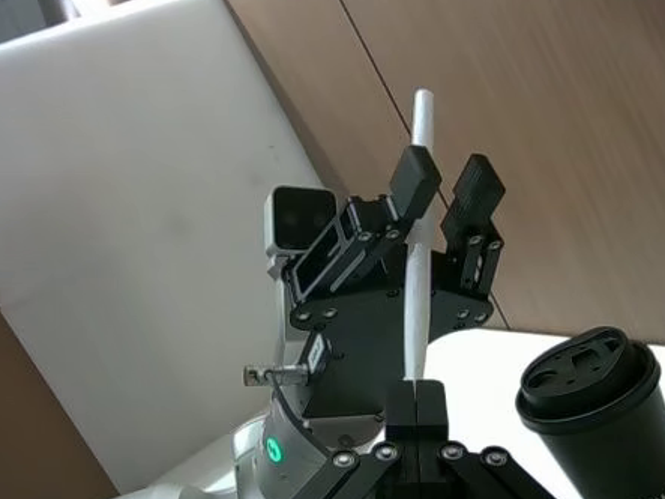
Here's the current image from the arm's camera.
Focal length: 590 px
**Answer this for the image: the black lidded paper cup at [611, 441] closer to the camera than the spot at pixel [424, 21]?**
Yes

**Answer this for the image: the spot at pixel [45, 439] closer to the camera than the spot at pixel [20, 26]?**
Yes

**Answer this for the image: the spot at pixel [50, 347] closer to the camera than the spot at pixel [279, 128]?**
Yes

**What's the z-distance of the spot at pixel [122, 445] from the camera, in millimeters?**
922 millimetres

